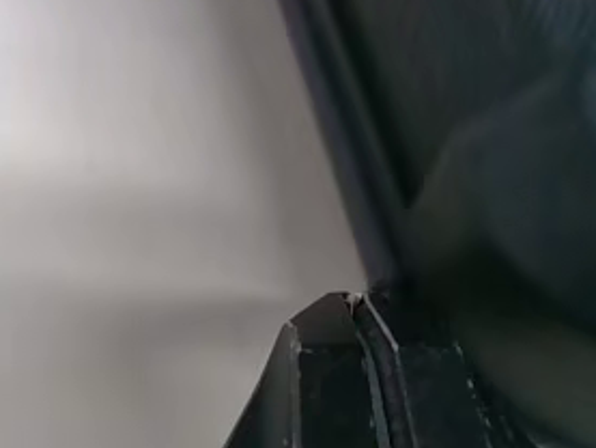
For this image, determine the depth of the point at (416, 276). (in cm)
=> 9.2 centimeters
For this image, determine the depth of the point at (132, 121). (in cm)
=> 12.7 centimeters
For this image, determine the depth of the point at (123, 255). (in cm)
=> 11.9 centimeters
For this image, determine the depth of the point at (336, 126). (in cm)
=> 10.8 centimeters
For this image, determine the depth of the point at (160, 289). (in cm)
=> 11.7 centimeters
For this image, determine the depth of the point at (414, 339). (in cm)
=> 7.5 centimeters
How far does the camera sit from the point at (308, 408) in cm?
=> 6.9 centimeters
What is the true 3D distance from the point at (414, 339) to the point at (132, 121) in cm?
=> 6.7 centimeters
